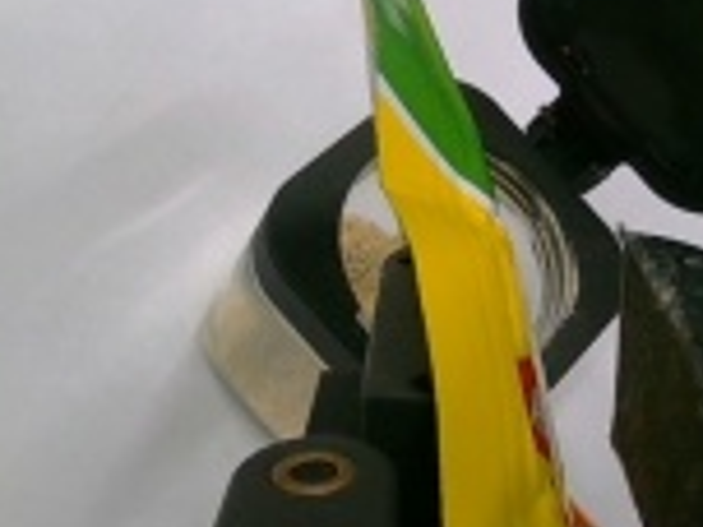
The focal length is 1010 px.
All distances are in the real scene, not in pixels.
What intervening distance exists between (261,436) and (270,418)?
0.48 inches

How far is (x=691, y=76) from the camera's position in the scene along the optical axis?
0.715 ft

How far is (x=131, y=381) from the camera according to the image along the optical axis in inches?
10.93

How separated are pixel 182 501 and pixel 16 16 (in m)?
0.149

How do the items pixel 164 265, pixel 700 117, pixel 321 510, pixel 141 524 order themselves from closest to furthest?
pixel 321 510, pixel 700 117, pixel 141 524, pixel 164 265

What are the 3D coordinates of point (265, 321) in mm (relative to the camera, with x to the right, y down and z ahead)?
(-19, 14, 238)

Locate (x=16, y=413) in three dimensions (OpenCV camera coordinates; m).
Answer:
(-0.085, 0.039, 0.266)

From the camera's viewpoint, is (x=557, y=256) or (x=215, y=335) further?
(x=215, y=335)

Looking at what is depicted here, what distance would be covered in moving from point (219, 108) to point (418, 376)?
0.776ft

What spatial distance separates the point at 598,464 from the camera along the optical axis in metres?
0.310

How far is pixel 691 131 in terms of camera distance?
0.225 m

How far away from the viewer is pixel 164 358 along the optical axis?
283 millimetres

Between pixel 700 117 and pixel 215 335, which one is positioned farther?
pixel 215 335

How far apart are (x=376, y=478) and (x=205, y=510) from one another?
0.207 meters

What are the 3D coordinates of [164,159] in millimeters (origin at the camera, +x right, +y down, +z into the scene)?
(-54, -30, 303)

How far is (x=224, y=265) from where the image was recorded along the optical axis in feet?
0.974

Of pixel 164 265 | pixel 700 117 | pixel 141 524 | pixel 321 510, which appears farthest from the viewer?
pixel 164 265

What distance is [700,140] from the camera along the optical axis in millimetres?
224

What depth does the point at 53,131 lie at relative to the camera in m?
0.296

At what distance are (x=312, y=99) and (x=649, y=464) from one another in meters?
0.245

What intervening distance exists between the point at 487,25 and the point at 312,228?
170 millimetres

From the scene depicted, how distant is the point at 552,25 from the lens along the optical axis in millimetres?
235

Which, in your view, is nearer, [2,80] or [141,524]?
[141,524]
